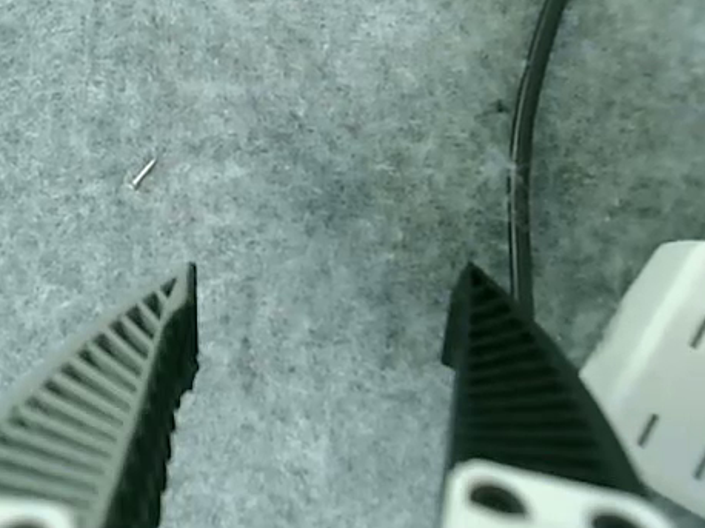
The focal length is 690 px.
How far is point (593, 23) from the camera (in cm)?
16.0
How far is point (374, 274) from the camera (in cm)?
16.3
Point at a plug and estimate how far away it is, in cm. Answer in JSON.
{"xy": [673, 373], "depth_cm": 13.4}
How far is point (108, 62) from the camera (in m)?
0.177
